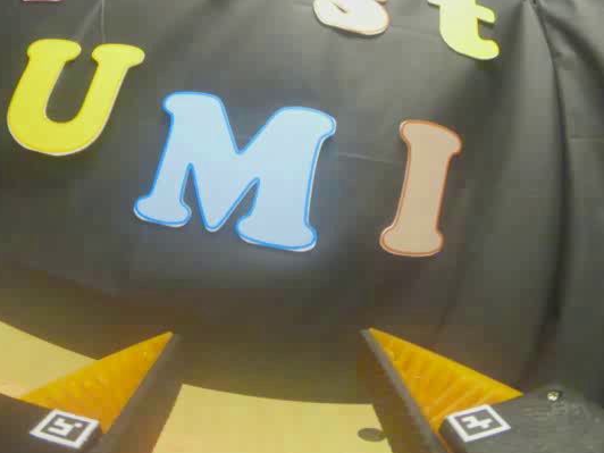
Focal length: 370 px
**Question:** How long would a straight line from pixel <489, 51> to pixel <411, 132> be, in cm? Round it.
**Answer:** around 36 cm

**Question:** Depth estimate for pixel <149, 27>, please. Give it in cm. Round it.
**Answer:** around 61 cm

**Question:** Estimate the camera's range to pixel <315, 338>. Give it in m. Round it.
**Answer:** around 0.67 m

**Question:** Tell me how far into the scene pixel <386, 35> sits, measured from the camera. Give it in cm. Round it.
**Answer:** around 68 cm

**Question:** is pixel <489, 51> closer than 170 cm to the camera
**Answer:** yes

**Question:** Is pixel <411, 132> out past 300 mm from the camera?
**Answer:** yes

